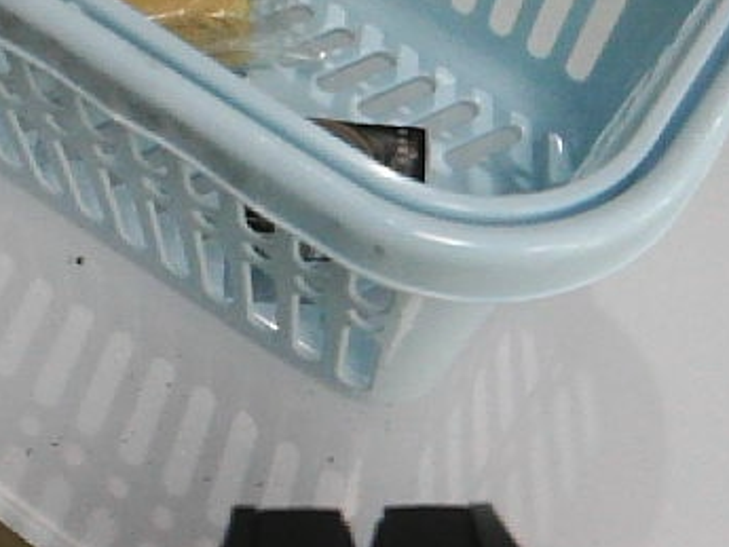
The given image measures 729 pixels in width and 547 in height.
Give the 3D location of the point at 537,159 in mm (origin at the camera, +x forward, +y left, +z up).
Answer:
(447, -74, 49)

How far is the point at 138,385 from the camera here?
1.263ft

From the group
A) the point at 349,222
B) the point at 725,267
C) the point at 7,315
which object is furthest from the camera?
the point at 725,267

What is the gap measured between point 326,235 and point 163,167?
0.101 meters

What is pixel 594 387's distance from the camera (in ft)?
1.341

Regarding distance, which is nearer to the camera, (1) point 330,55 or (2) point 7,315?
(2) point 7,315

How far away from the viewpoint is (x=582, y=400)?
1.331 feet

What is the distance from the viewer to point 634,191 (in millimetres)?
226

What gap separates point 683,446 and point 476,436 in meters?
0.081

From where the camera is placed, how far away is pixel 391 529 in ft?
0.357

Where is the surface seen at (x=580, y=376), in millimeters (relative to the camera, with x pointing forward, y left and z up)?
(411, -85, -41)

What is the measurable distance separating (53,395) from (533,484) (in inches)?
7.10

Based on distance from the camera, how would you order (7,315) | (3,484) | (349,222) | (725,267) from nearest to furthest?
(349,222)
(3,484)
(7,315)
(725,267)

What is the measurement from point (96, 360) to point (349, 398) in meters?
0.096

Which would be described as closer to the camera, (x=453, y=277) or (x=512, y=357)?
(x=453, y=277)

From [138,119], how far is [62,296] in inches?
7.17

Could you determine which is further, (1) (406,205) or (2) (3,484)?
(2) (3,484)

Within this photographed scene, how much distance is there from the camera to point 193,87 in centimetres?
22.3

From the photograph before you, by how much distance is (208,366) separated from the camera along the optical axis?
1.285ft

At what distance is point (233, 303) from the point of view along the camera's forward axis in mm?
368

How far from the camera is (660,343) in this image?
0.422m

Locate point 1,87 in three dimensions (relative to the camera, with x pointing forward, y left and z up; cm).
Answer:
(33.0, 11.5, 5.9)

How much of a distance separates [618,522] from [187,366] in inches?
6.71
